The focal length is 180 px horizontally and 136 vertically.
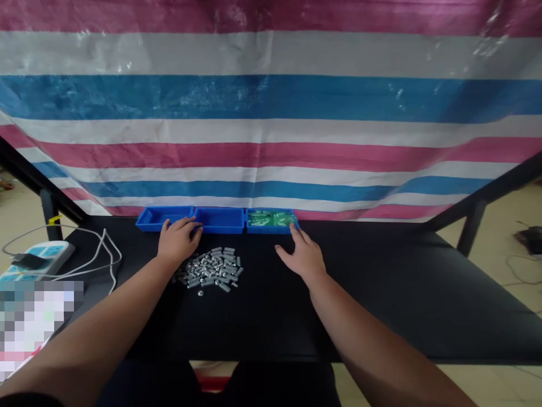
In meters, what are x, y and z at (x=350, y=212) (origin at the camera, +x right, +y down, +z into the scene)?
(0.252, 0.041, 0.638)

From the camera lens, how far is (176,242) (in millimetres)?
369

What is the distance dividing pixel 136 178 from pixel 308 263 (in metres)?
0.483

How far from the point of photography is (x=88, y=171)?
33.9cm

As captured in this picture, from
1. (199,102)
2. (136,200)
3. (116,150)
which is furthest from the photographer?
(136,200)

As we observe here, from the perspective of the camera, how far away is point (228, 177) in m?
0.424

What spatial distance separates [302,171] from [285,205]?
152mm

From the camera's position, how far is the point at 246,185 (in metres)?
0.462

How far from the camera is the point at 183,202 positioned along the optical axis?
493mm

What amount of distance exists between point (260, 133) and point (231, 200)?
0.255 meters

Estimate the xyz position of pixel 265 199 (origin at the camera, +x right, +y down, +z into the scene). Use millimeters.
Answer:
(-19, -15, 520)

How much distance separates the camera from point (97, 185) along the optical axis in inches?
15.31

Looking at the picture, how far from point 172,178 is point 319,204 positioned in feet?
1.390

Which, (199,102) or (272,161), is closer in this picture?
(199,102)

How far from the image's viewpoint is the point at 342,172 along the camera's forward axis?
0.452m

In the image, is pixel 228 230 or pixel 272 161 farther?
pixel 228 230

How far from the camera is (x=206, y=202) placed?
50.5 centimetres

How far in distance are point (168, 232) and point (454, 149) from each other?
2.241ft

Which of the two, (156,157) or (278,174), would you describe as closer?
(156,157)

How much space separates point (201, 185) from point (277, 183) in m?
0.198

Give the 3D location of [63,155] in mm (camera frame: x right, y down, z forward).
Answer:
(-435, -133, 297)

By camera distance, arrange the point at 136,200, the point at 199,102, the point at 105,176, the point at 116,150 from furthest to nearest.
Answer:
the point at 136,200, the point at 105,176, the point at 116,150, the point at 199,102

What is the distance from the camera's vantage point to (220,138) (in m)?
0.326
